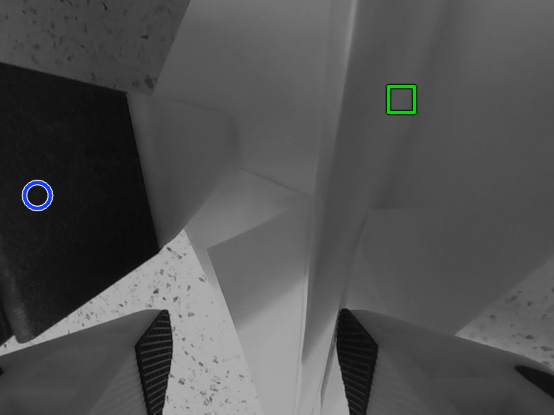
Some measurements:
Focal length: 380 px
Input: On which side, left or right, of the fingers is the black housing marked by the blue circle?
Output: left
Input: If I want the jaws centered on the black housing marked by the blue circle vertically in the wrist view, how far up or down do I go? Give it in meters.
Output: 0.039 up
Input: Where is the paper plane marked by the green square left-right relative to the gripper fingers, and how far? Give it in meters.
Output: 0.041 to the right
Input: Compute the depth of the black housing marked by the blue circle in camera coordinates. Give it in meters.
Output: 0.072
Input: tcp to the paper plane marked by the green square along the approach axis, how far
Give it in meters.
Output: 0.036
